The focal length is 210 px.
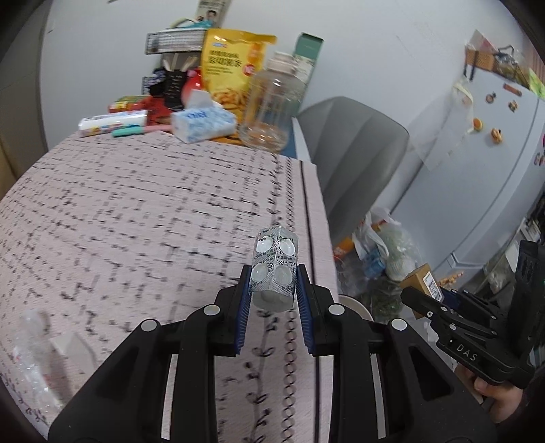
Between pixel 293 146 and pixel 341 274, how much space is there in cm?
88.9

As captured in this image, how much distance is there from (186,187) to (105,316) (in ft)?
0.732

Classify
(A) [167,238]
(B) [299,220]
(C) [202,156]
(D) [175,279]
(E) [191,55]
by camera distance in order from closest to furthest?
(D) [175,279]
(A) [167,238]
(B) [299,220]
(C) [202,156]
(E) [191,55]

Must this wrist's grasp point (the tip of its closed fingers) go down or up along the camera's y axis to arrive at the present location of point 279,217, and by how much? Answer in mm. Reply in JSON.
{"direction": "up", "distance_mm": 36}

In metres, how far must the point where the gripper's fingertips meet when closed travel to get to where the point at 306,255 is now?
0.150

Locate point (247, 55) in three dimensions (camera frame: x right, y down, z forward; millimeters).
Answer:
(-68, -455, 454)

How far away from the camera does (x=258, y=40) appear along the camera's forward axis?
416 millimetres

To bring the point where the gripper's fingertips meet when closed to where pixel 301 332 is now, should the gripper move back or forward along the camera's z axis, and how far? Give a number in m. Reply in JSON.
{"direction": "forward", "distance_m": 0.063}

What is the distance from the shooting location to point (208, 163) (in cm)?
37.1

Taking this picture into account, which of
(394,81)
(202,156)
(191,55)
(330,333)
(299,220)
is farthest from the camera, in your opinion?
(394,81)

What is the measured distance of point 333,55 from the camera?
0.633m

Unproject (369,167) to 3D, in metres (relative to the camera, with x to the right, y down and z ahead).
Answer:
(0.310, -0.162, 0.604)

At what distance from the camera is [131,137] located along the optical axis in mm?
379

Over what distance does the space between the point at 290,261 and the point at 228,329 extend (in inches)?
2.33

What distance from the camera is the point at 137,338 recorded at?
0.052 metres

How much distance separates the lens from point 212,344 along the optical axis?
62mm

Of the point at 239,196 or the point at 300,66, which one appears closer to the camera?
the point at 239,196

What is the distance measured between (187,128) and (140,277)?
319 millimetres

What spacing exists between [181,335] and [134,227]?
0.223 meters

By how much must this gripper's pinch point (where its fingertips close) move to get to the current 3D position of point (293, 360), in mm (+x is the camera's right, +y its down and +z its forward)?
(21, 103, 38)

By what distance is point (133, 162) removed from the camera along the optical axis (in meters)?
0.321

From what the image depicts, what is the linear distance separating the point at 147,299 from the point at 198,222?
0.123 m

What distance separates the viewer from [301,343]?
0.604ft

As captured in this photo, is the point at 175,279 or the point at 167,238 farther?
the point at 167,238

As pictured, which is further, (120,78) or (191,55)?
(120,78)

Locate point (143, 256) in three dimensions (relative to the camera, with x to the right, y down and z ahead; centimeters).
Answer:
(-14.8, 4.4, 20.6)

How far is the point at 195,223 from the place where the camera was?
0.263 m
